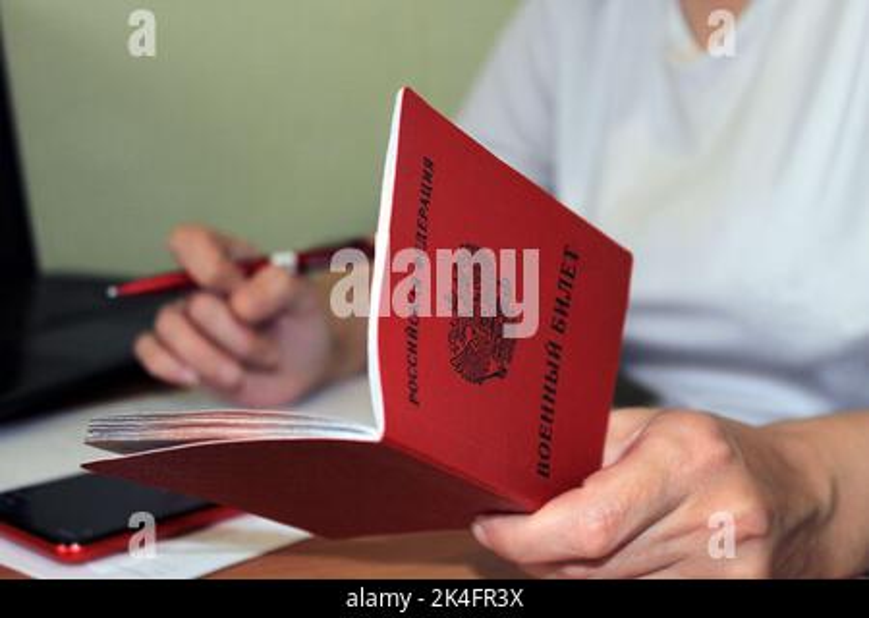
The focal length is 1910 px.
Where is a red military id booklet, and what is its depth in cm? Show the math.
Position in the image: (429, 364)
Opposite edges: (236, 506), (603, 236)
Apparent size = √((603 - 236)² + (506 - 236)²) = 456 px
True size ≈ 15.5 cm
Depth = focal length · true size / apparent size = 1910 · 15.5 / 456 = 64.9 cm
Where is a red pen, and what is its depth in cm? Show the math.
Position in the image: (246, 267)
Opposite edges: (107, 292), (373, 246)
Apparent size = √((373 - 107)² + (292 - 246)²) = 270 px
True size ≈ 13.9 cm
Depth = focal length · true size / apparent size = 1910 · 13.9 / 270 = 98.3 cm
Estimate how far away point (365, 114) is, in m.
1.17
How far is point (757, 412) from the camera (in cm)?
96.6
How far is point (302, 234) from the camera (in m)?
1.23
